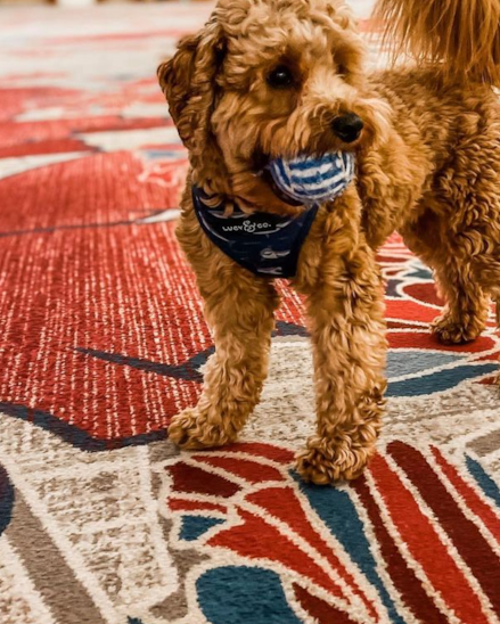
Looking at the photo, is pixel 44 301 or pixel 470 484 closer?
pixel 470 484

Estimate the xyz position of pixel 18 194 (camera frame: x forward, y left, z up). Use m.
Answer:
(2.71, 0.70, 0.36)

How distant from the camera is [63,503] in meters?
1.15

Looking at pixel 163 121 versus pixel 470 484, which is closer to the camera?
pixel 470 484

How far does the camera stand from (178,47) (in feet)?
3.55

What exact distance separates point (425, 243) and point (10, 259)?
107 centimetres

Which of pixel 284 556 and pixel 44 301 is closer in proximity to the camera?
pixel 284 556

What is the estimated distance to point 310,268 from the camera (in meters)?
1.14

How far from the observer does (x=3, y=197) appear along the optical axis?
2.68 meters

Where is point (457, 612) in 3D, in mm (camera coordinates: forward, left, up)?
(916, -214, -307)

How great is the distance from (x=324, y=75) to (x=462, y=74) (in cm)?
40

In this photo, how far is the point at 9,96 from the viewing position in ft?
17.0

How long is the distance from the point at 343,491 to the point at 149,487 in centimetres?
25

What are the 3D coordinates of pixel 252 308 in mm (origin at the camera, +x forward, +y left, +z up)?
(1241, -4, 7)

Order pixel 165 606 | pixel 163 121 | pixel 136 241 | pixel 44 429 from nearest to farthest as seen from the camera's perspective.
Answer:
pixel 165 606
pixel 44 429
pixel 136 241
pixel 163 121

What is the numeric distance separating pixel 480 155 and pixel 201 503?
67 cm

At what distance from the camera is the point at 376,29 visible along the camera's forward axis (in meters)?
1.36

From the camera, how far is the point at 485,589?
941mm

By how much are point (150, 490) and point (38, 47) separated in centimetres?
937

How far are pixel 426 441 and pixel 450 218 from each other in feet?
1.21

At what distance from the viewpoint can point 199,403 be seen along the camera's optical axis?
130 centimetres

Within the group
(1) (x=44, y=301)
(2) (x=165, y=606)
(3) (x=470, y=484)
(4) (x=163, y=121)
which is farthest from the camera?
(4) (x=163, y=121)

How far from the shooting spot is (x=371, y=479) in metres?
1.16
